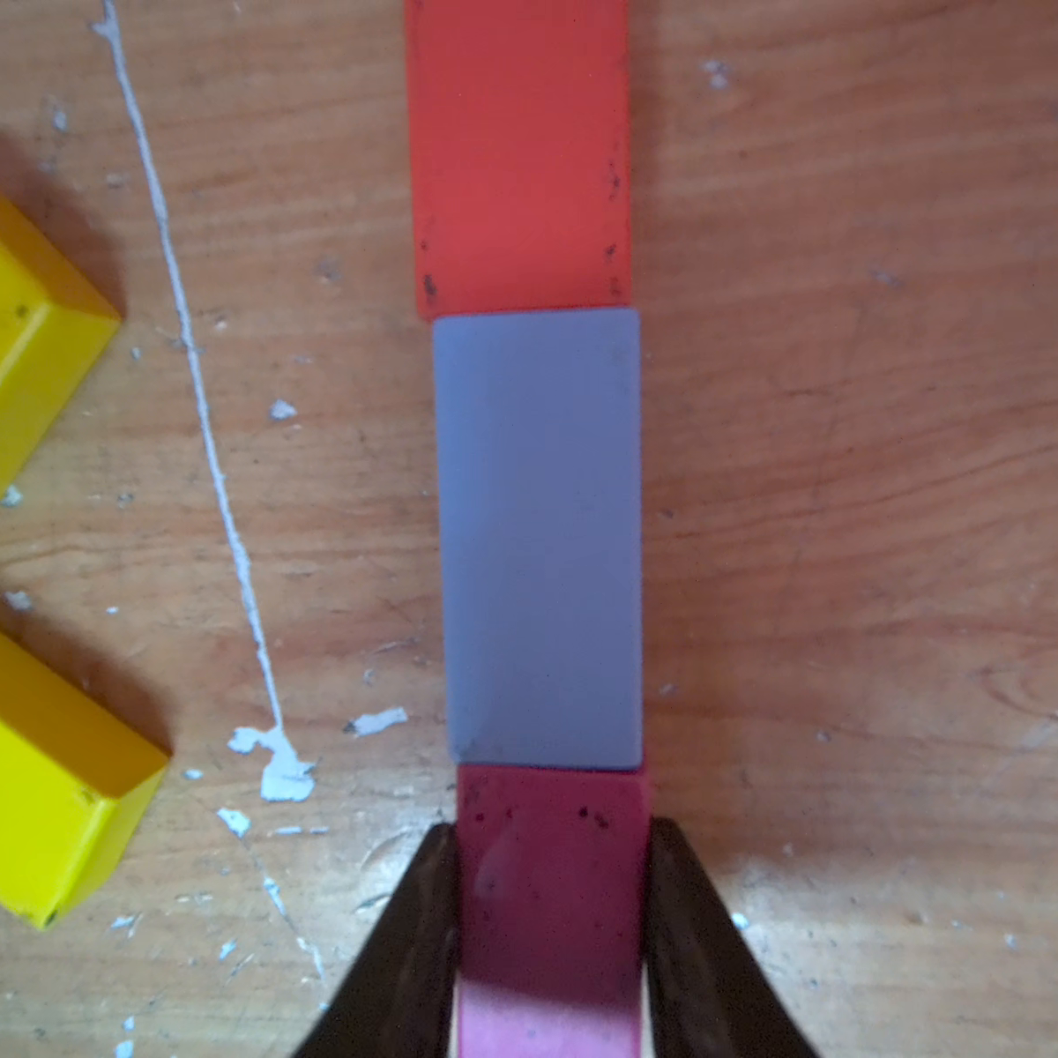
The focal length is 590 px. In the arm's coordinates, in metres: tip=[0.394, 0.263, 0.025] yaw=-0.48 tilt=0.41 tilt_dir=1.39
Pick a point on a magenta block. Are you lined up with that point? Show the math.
Magenta block: at (550, 917)
Where the gripper would land: (558, 853)
Gap right in the image: about 0.000 m
Gap up in the image: about -0.001 m
Image right, in the arm's axes = (cos(yaw), sin(yaw)) = (cos(-0.48), sin(-0.48)) = (0.887, -0.462)
Image up, in the arm's axes = (-sin(yaw), cos(yaw)) = (0.462, 0.887)
Move = gap right * image right + gap up * image up = 0.000 * (0.887, -0.462) + (-0.001) * (0.462, 0.887) = (0.000, -0.001) m
Target = tip + move = (0.394, 0.263) + (0.000, -0.001) = (0.394, 0.262) m
Distance to move = sqrt(0.000^2 + (-0.001)^2) = 0.001 m
Lined up (within 0.02 m)? 0.001 < 0.02, so yes
